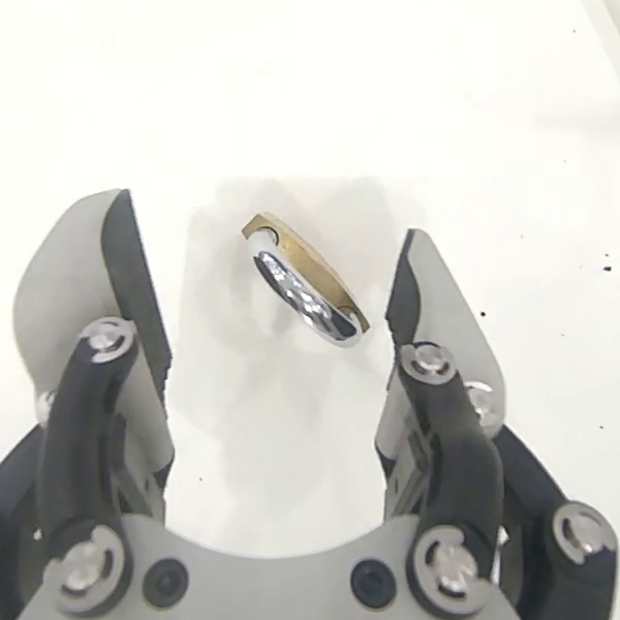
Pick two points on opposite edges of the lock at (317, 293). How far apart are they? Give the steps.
Physical size ≈ 4.7 cm
Edge pixels: (247, 223), (359, 335)
Apparent size = √((359 - 247)² + (335 - 223)²) = 158 px
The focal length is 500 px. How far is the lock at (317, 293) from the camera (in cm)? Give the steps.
Distance from the camera = focal length × physical size / apparent size = 500 × 4.7 / 158 = 14.9 cm
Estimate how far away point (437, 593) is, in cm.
5.7
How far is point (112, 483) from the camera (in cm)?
7.0
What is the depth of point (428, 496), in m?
0.07
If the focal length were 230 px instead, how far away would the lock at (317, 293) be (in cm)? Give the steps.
Distance from the camera = focal length × physical size / apparent size = 230 × 4.7 / 158 = 6.8 cm
